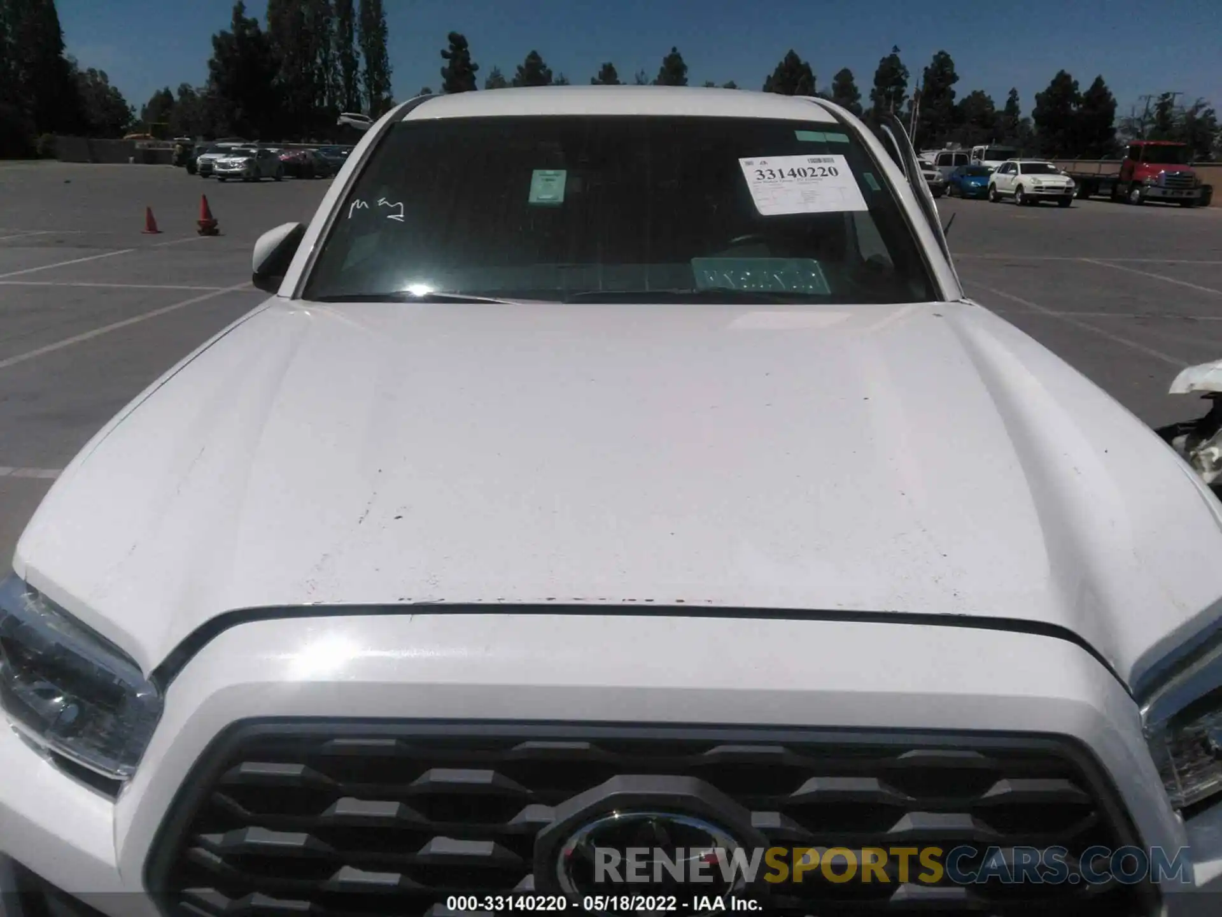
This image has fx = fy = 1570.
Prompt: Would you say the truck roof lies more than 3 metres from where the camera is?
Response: Yes

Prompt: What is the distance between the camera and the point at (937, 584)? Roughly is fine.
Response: Approximately 2.6 metres

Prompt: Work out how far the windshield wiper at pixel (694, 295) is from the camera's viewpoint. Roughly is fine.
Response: Approximately 3.6 metres

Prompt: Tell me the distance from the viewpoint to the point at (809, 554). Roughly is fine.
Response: Approximately 2.6 metres

